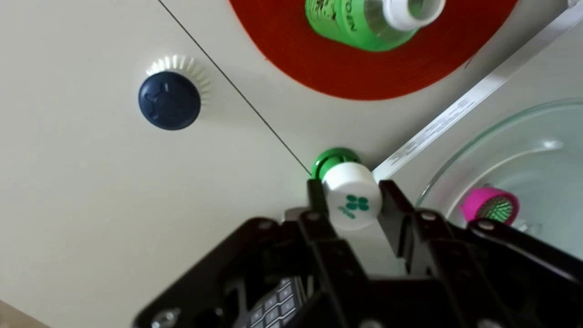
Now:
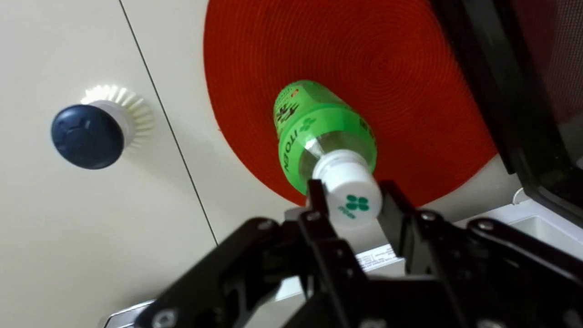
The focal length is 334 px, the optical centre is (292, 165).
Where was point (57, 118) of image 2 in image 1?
[140, 93]
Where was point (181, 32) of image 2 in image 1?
out of view
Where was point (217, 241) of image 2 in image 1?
[301, 162]
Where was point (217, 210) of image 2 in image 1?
[291, 134]
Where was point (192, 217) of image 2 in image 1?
[273, 148]
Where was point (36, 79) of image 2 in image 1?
[103, 79]
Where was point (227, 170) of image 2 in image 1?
[286, 94]
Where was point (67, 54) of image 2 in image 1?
[117, 46]
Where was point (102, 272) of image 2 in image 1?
[220, 225]
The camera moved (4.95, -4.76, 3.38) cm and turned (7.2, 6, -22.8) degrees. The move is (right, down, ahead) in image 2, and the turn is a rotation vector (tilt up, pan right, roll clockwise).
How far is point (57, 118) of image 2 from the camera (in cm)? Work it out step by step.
Same point in image 1: (140, 93)
Lens distortion: small
With the camera's turn undone = (140, 93) rotated by (-7.2, -6, 22.8) degrees = (135, 72)
Shift in x = 135 − 57 = 78 px
Pixels from centre = 135 − 292 = -157 px
Depth = (focal length × move right − pixels from centre × move ahead) ÷ shift = (334 × 4.95 − (-157) × 3.38) ÷ 78 = (1653.3 − (-530.66)) ÷ 78 = 2183.96 ÷ 78 = 28.0 cm
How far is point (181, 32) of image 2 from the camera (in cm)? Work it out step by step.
Same point in image 1: out of view, so can't triangulate
Depth ≈ 32.9 cm
